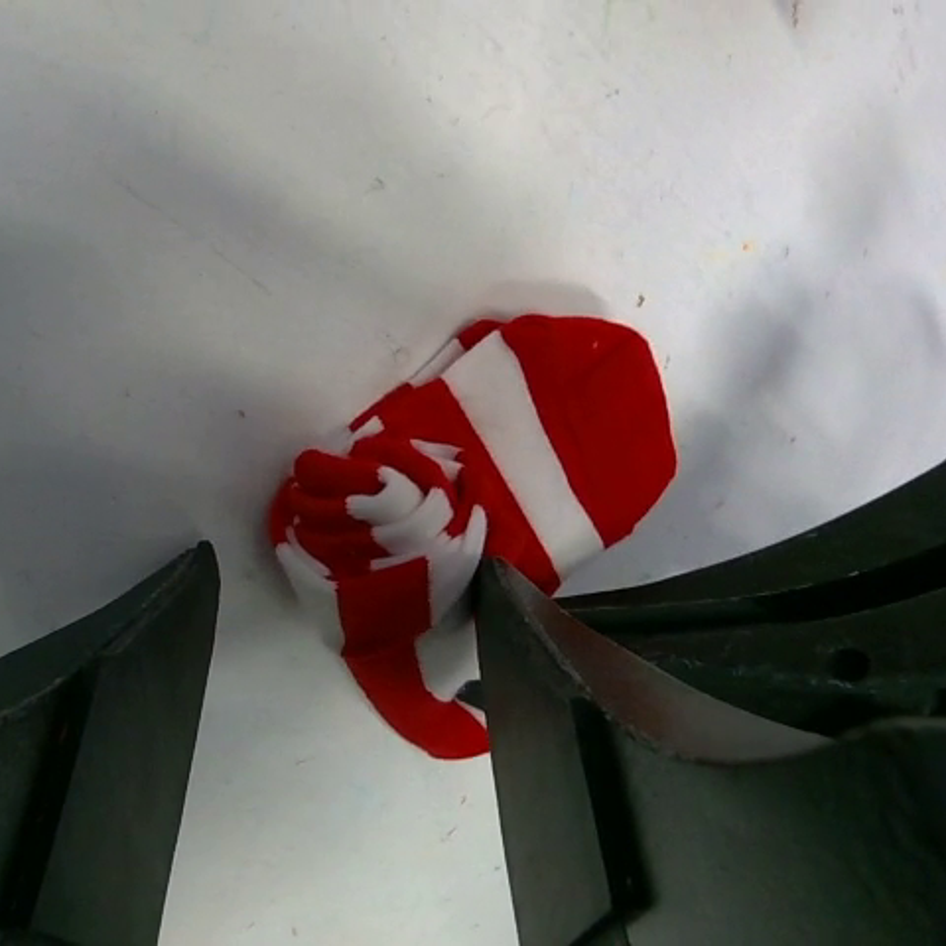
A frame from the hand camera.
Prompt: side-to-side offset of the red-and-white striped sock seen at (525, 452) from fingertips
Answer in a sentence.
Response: My estimate is 0.040m right.

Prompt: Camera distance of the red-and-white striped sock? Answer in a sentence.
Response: It's roughly 0.179m from the lens.

